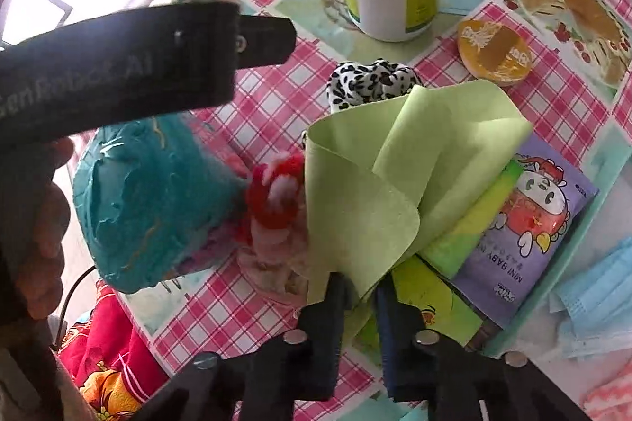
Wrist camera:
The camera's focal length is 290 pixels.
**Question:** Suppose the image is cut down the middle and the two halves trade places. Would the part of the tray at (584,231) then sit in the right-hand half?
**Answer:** no

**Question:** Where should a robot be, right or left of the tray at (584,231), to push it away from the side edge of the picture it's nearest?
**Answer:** right

